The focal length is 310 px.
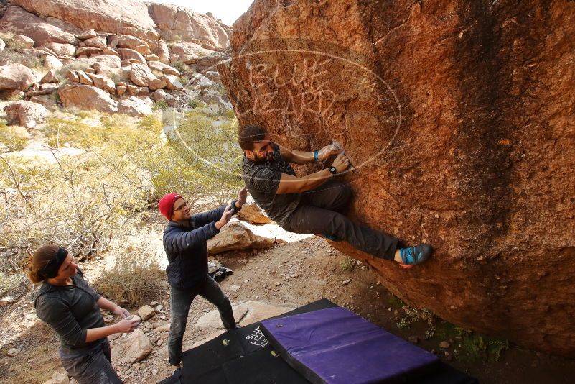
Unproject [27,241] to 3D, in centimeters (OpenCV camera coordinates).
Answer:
(-501, 96, 588)

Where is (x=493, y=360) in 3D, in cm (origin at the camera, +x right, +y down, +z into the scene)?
(189, 155, 281)

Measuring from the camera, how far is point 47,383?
356 cm

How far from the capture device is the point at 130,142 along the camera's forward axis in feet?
32.7

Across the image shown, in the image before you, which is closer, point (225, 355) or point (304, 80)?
point (304, 80)

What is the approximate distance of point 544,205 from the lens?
175 cm

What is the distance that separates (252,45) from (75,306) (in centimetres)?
244

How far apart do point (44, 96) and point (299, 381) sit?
26829 mm

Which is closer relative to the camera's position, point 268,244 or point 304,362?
point 304,362

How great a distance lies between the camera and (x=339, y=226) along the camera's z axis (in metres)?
2.39

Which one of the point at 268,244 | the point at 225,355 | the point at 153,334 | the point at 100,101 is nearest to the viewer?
the point at 225,355

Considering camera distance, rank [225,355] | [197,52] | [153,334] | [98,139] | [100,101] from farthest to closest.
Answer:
1. [197,52]
2. [100,101]
3. [98,139]
4. [153,334]
5. [225,355]

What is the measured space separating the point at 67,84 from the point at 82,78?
4.71 ft

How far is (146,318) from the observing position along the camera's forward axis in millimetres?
4707

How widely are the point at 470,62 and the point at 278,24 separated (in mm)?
1343

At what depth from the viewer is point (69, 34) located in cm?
2872

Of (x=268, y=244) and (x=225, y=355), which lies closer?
(x=225, y=355)

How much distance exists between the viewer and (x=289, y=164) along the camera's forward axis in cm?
284

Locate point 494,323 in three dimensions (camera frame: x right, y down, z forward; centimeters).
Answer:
(172, 110, 255)

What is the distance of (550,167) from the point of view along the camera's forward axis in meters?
1.68

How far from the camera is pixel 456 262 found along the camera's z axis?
6.95 ft

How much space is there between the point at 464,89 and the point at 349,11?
841mm

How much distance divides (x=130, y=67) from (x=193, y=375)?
2912cm
